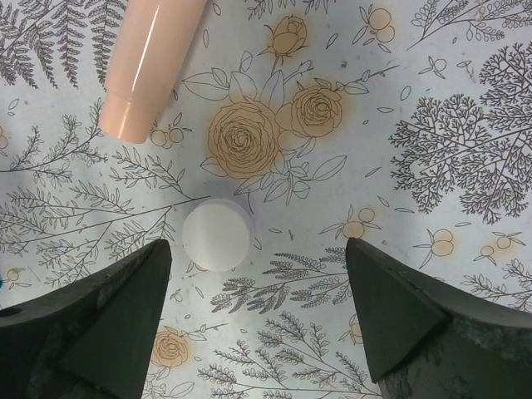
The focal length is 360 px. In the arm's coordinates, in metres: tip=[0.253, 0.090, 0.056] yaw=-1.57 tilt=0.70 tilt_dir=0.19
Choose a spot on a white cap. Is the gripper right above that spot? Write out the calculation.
White cap: pixel (218, 228)
Where the gripper would land: (273, 218)
Error right in the picture ≈ -0.028 m
Error up in the picture ≈ -0.004 m
Picture right, in the arm's axes = (cos(yaw), sin(yaw)) = (cos(-1.57), sin(-1.57)) = (0.001, -1.000)
Picture up, in the arm's axes = (-sin(yaw), cos(yaw)) = (1.000, 0.001)
Move = error right * picture right + error up * picture up = -0.028 * (0.001, -1.000) + (-0.004) * (1.000, 0.001) = (-0.004, 0.028) m
New position = tip + move = (0.253, 0.090) + (-0.004, 0.028) = (0.249, 0.118) m
Distance to move = sqrt((-0.004)^2 + 0.028^2) = 0.028 m
Lined up (within 0.02 m)? 0.028 >= 0.02, so no
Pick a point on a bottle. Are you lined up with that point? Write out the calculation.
Bottle: pixel (161, 21)
Where the gripper would land: (273, 218)
Error right in the picture ≈ -0.046 m
Error up in the picture ≈ 0.096 m
Picture right, in the arm's axes = (cos(yaw), sin(yaw)) = (cos(-1.57), sin(-1.57)) = (0.001, -1.000)
Picture up, in the arm's axes = (-sin(yaw), cos(yaw)) = (1.000, 0.001)
Move = error right * picture right + error up * picture up = -0.046 * (0.001, -1.000) + 0.096 * (1.000, 0.001) = (0.096, 0.046) m
New position = tip + move = (0.253, 0.090) + (0.096, 0.046) = (0.349, 0.136) m
Distance to move = sqrt(0.096^2 + 0.046^2) = 0.106 m
Lined up (within 0.02 m)? 0.106 >= 0.02, so no
